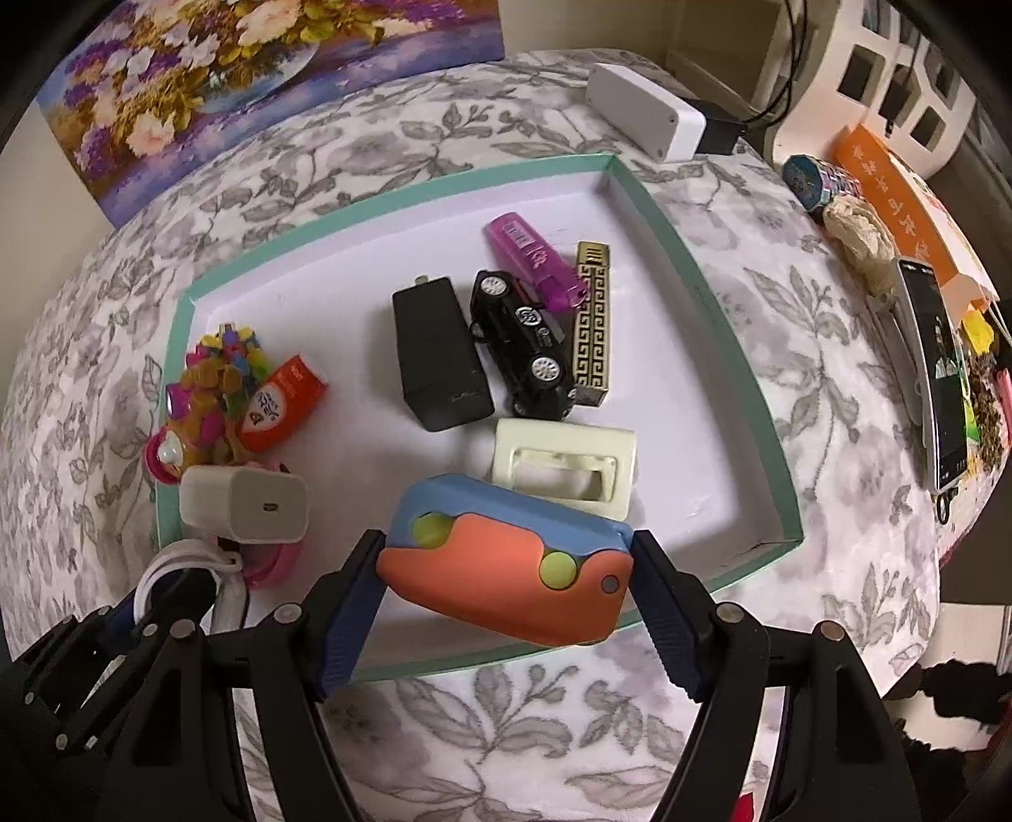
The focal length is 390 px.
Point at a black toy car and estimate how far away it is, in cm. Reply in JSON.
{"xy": [521, 341], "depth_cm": 14.3}
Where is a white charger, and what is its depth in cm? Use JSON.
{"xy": [243, 502], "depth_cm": 11.1}
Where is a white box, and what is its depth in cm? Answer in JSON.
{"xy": [644, 117], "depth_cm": 19.8}
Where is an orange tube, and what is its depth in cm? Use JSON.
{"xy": [281, 404], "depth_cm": 15.6}
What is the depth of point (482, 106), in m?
0.24
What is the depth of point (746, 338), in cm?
17.5
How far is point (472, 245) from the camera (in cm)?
19.6
